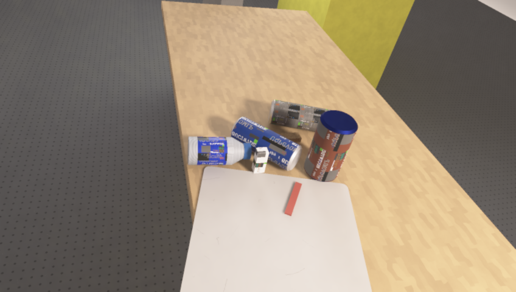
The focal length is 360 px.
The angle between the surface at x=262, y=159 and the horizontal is 90°.
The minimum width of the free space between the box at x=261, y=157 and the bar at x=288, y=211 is 6.0 cm.
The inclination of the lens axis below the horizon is 40°.
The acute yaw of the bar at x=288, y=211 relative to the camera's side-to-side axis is 71°.
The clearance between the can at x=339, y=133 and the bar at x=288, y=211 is 2.6 cm.
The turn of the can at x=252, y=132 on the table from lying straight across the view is 32°.
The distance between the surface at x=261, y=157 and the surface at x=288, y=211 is 10.4 cm.
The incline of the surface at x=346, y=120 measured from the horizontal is 0°.
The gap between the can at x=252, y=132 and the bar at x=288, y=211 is 2.5 cm.
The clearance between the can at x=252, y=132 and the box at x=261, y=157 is 1.1 cm.
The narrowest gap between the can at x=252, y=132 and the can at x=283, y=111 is 4.9 cm.
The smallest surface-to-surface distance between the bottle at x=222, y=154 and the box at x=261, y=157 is 0.5 cm.
